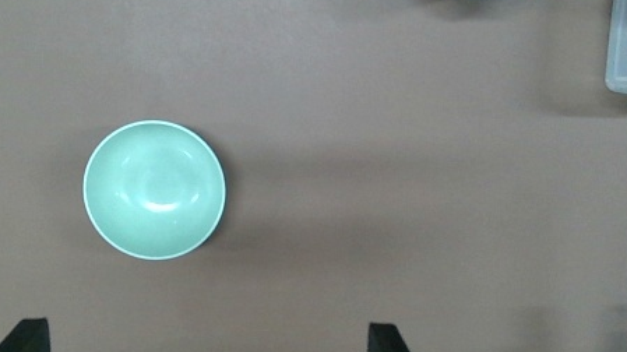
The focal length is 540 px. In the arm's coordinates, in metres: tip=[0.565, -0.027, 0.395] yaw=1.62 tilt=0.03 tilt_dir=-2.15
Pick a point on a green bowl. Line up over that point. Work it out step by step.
Green bowl: at (154, 178)
Spot straight below the gripper: (243, 156)
Offset right in the image: about -0.093 m
Offset up in the image: about -0.020 m
Image right, in the arm's axes = (cos(yaw), sin(yaw)) = (cos(1.62), sin(1.62)) = (-0.049, 0.999)
Image up, in the arm's axes = (-sin(yaw), cos(yaw)) = (-0.999, -0.049)
Move = offset right * image right + offset up * image up = -0.093 * (-0.049, 0.999) + (-0.020) * (-0.999, -0.049) = (0.025, -0.092) m
New position = tip + move = (0.565, -0.027) + (0.025, -0.092) = (0.590, -0.119) m
Length of the move = sqrt(0.025^2 + (-0.092)^2) = 0.095 m
Lined up before the move (within 0.02 m)? 0.095 >= 0.02, so no
